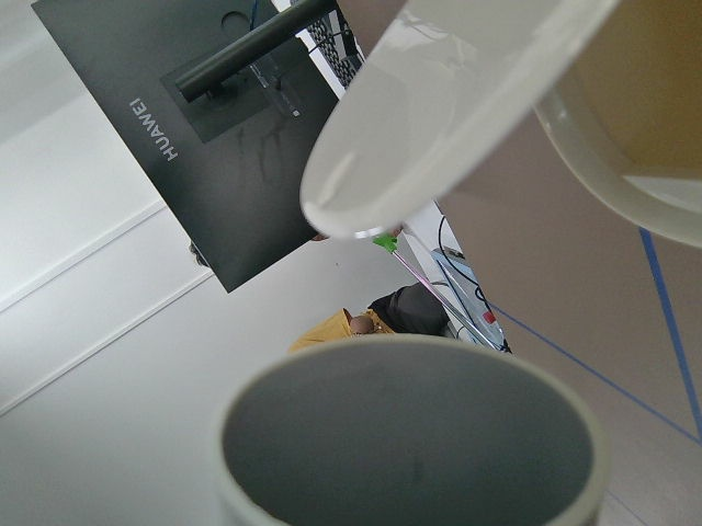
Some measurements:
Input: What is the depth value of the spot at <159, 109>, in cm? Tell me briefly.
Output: From the lens, the spot at <159, 109> is about 76.8 cm away.
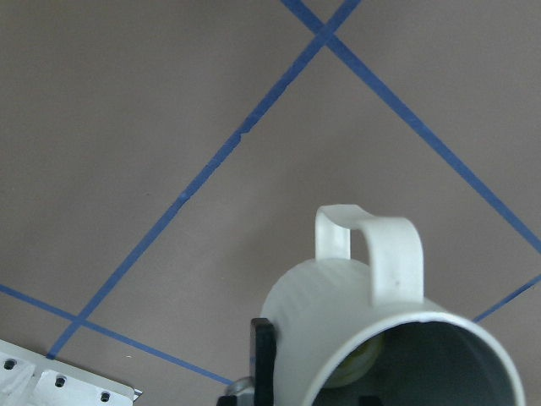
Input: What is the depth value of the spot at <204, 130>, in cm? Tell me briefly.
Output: From the lens, the spot at <204, 130> is about 33.3 cm away.
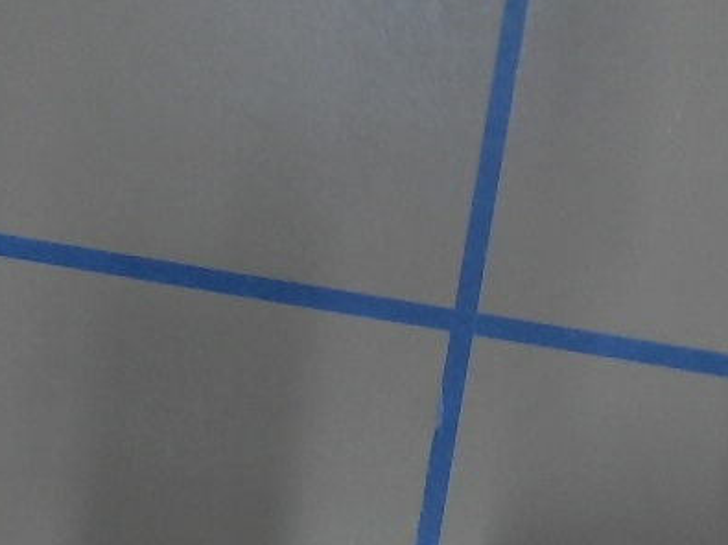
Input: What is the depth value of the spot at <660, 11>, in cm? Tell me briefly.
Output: From the lens, the spot at <660, 11> is about 38.9 cm away.
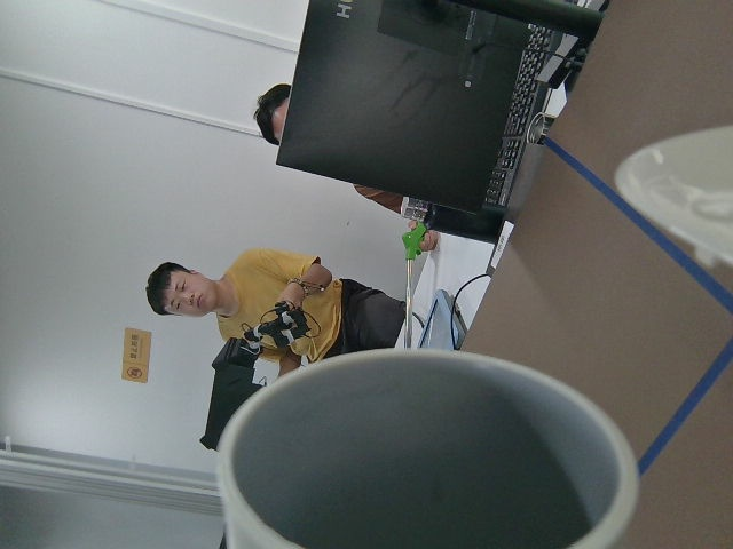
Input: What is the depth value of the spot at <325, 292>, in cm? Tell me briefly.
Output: From the lens, the spot at <325, 292> is about 217.0 cm away.
